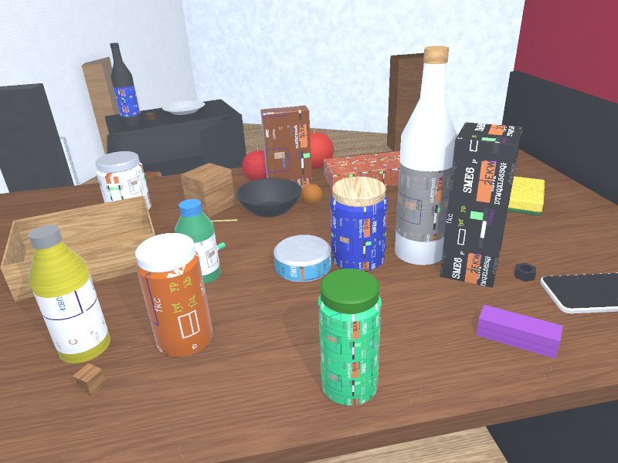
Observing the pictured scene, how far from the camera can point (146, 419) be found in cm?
48.9

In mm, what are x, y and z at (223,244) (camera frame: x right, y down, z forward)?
(-139, 21, 776)

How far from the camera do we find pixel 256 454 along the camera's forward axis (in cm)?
45.1

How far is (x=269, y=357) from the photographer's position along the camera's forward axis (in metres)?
0.558

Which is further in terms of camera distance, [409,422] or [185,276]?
[185,276]

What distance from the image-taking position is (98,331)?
566mm

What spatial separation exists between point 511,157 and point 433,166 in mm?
102

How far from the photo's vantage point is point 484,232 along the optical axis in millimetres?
624

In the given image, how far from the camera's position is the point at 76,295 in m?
0.527

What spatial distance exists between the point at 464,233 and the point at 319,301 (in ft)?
0.901

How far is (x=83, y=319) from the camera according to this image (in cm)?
54.3

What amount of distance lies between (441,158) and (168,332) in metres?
0.405

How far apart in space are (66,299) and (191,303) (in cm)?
13.5

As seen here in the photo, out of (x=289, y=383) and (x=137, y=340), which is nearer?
(x=289, y=383)

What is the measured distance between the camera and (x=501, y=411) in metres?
0.491

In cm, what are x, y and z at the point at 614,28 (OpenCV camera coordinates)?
(89.4, -59.3, 139.6)

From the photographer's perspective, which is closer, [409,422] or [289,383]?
[409,422]
